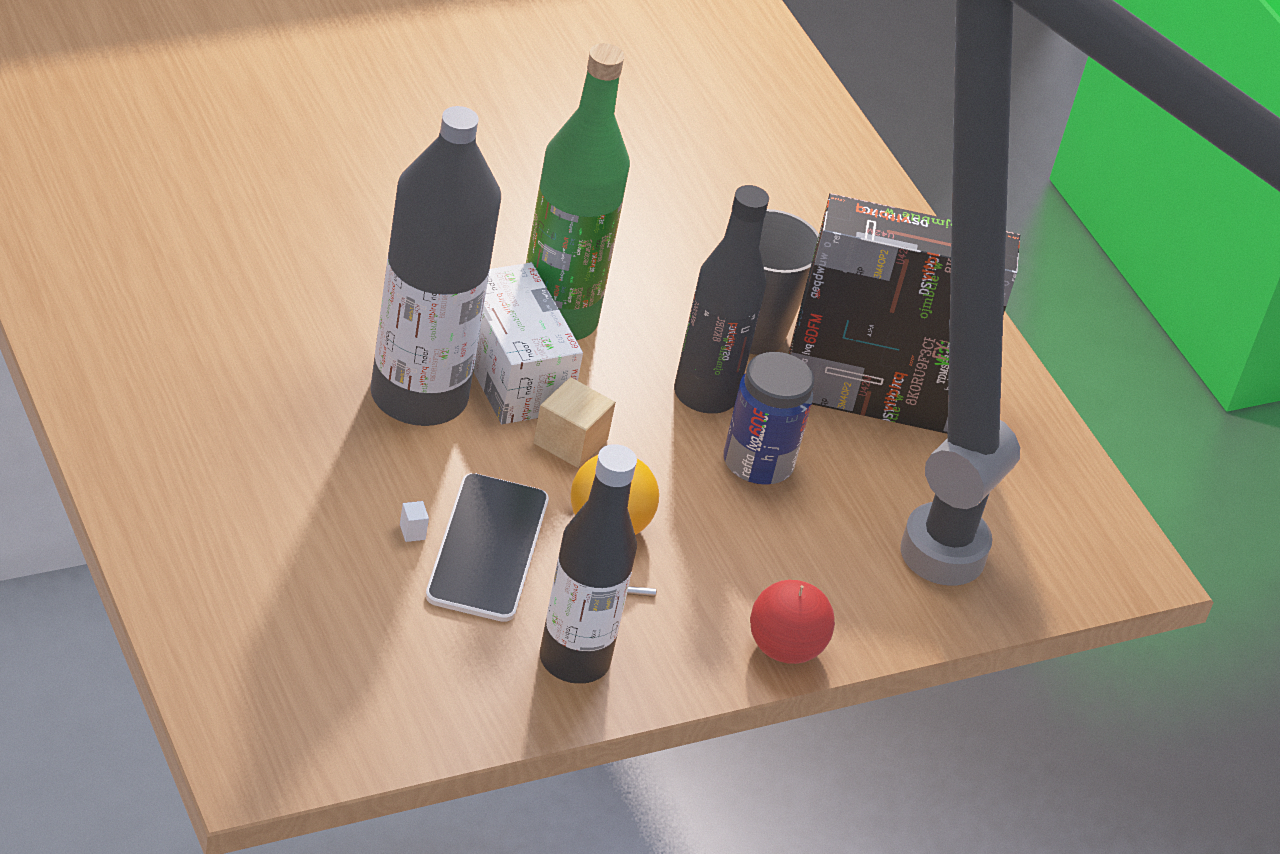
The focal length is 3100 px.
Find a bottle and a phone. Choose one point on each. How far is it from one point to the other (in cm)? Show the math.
Bottle: pixel (592, 575), depth ≈ 244.6 cm
Phone: pixel (487, 547), depth ≈ 261.8 cm
Difference across the image ≈ 9.3 cm
Depth difference = 261.8 − 244.6 = 17.2 cm
Distance = √(difference across the image² + depth difference²) = √(9.3² + 17.2²) = 19.6 cm
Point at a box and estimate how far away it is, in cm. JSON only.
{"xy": [882, 312], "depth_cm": 273.8}
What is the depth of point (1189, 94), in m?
2.30
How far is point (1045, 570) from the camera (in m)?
2.71
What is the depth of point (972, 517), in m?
2.65
